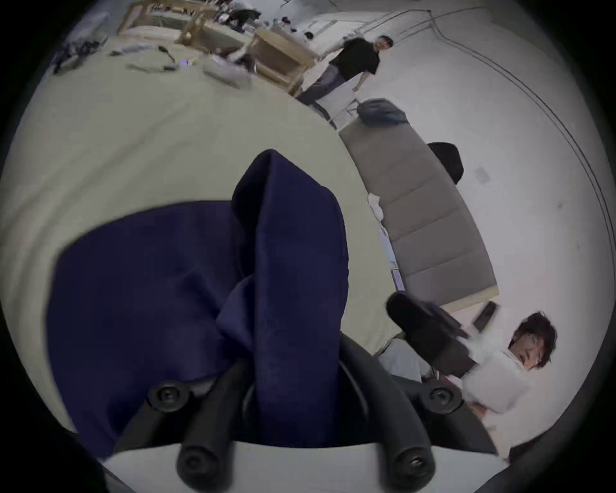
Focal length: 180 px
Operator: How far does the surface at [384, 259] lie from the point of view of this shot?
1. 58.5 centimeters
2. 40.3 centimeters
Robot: 1.
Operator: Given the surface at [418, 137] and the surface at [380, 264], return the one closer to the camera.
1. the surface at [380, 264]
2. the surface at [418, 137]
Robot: 1.
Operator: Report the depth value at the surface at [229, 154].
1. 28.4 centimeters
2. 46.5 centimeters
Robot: 1.
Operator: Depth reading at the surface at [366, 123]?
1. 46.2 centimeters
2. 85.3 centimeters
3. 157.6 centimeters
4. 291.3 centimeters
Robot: 2.
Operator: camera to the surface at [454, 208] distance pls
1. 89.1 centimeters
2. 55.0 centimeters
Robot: 2.
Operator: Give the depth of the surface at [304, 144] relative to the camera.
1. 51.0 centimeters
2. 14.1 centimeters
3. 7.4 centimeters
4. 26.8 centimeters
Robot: 1.
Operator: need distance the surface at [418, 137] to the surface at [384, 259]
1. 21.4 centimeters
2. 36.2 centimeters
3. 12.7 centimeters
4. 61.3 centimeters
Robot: 4.
